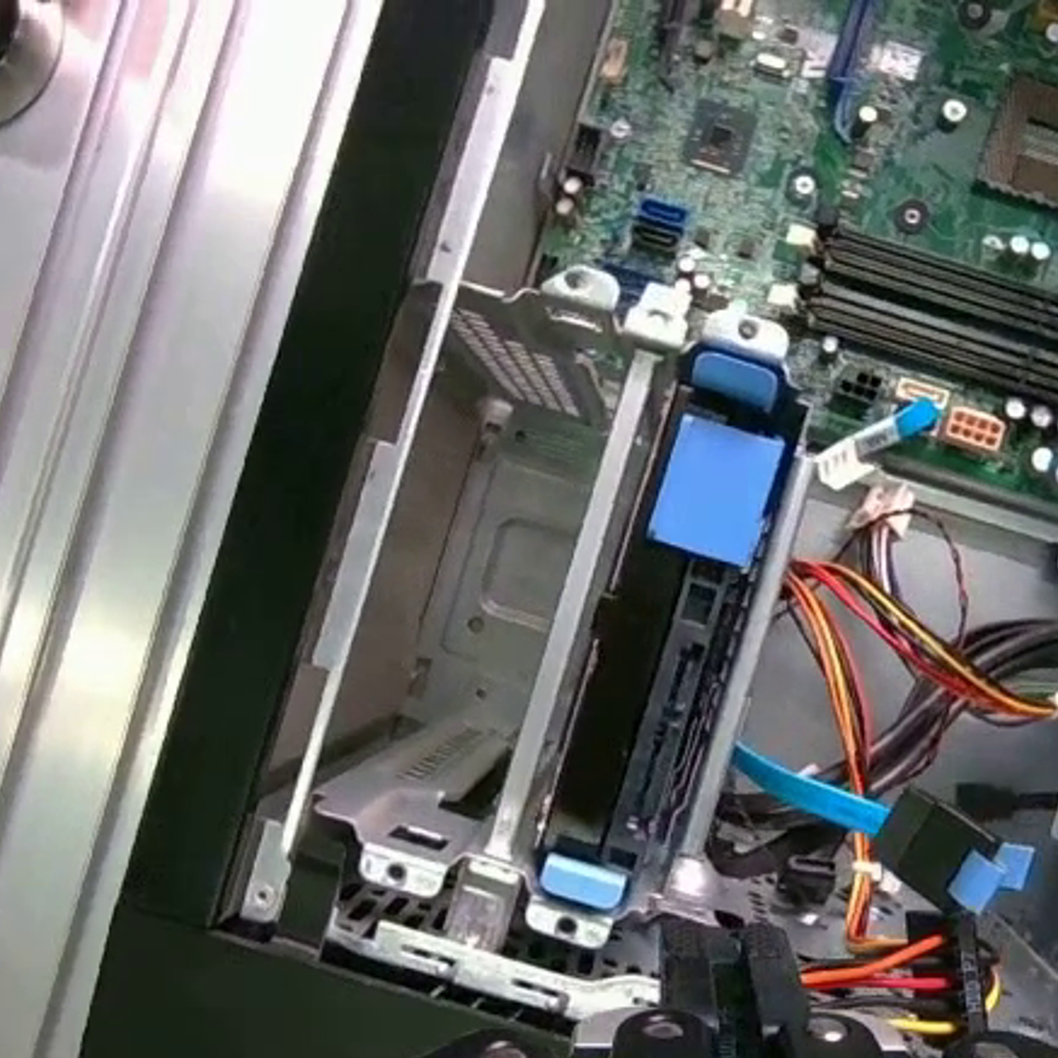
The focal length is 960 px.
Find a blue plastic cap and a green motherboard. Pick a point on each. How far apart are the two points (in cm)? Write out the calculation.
Blue plastic cap: pixel (577, 882), depth ≈ 19.2 cm
Green motherboard: pixel (722, 115), depth ≈ 33.5 cm
Gap in the image plane ≈ 23.0 cm
Depth gap = 33.5 − 19.2 = 14.3 cm
Total distance = √(gap in the image plane² + depth gap²) = √(23.0² + 14.3²) = 27.1 cm
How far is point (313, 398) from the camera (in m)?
0.178
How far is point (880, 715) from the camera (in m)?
0.348
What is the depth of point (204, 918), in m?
0.180
